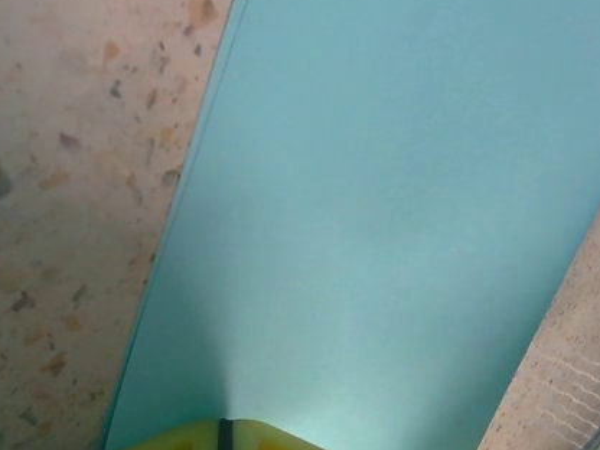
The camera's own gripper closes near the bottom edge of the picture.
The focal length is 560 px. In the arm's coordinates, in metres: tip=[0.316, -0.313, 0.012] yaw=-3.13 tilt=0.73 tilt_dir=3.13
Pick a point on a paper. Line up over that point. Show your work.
Paper: at (440, 67)
Going straight down, the gripper lands at: (214, 439)
Offset right in the picture ≈ 0.042 m
Offset up in the picture ≈ 0.058 m
Picture right, in the arm's axes = (cos(yaw), sin(yaw)) = (cos(-3.13), sin(-3.13)) = (-1.000, -0.012)
Picture up, in the arm's axes = (-sin(yaw), cos(yaw)) = (0.012, -1.000)
Move = offset right × picture right + offset up × picture up = 0.042 × (-1.000, -0.012) + 0.058 × (0.012, -1.000) = (-0.041, -0.059) m
Target = tip + move = (0.316, -0.313) + (-0.041, -0.059) = (0.275, -0.372) m
Distance to move = √((-0.041)² + (-0.059)²) = 0.072 m
Lined up already (within 0.02 m)? 0.072 ≥ 0.02, so no
